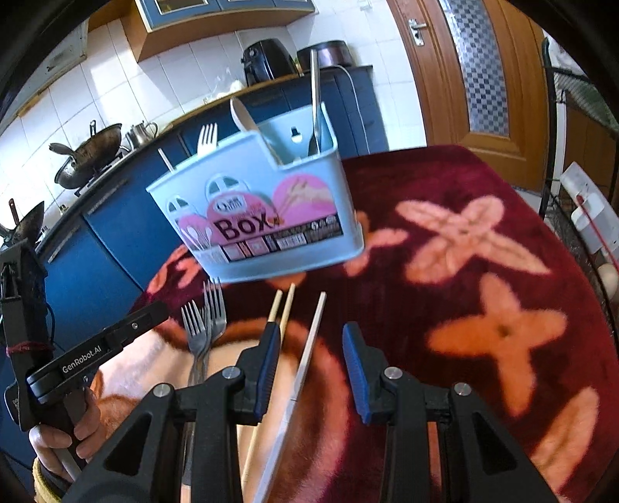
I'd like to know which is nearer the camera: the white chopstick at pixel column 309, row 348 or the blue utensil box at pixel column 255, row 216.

white chopstick

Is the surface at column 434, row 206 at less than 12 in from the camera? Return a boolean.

True

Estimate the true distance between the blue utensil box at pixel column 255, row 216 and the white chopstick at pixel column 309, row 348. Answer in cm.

11.9

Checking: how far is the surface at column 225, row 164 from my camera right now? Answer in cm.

16.7

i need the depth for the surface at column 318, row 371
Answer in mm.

147

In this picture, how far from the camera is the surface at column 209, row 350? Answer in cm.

18.8

